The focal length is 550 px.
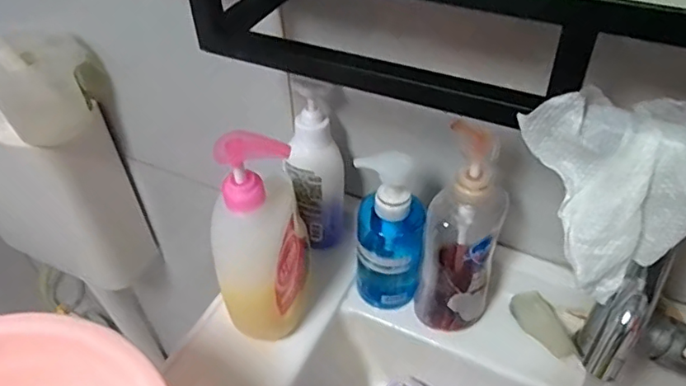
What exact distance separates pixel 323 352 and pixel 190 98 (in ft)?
1.55

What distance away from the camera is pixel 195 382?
54.3 cm

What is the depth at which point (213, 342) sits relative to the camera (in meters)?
0.57

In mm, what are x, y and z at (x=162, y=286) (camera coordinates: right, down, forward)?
(-345, 179, 1053)

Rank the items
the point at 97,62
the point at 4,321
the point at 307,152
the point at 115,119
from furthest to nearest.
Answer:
the point at 115,119, the point at 97,62, the point at 307,152, the point at 4,321

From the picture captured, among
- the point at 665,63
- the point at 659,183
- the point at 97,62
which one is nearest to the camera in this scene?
the point at 659,183

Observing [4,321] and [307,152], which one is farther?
[307,152]

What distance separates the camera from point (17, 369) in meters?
0.46

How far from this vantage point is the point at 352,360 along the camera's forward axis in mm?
643

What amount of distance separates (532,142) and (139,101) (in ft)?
2.15

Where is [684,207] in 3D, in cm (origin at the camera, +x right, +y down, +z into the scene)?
(21.1, 0.9, 33.9)

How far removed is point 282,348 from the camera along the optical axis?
57.3cm

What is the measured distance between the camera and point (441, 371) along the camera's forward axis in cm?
63.1

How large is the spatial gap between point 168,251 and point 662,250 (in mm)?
852

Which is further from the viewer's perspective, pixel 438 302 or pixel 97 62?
pixel 97 62

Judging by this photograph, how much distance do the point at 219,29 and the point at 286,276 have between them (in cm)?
23.3

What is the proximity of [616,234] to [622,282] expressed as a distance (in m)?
0.05

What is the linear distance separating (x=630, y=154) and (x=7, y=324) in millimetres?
482

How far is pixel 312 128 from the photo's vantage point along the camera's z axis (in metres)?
0.57

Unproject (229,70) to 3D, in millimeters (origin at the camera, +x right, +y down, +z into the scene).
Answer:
(-178, -192, 861)

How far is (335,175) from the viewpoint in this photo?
0.61m

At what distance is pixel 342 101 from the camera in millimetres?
603

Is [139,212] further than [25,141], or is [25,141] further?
[139,212]
